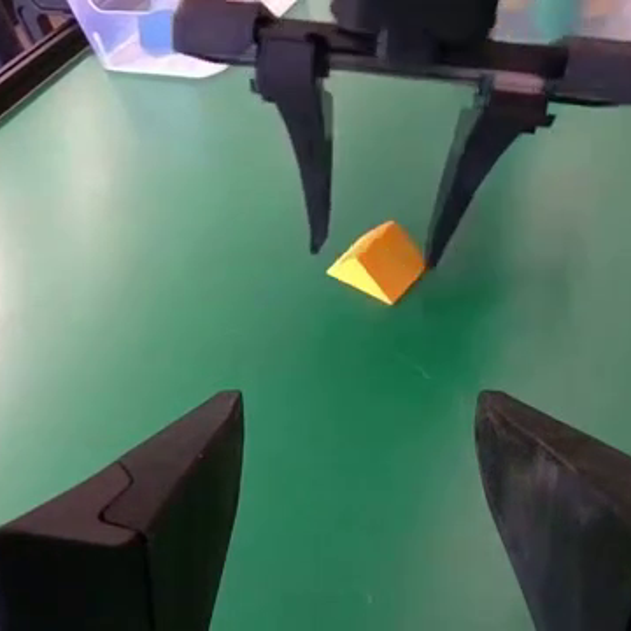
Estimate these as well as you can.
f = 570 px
Please report the distance between the fingertips and the yellow wedge-shaped block at pixel <375, 263>. [metres] -> 0.149 m
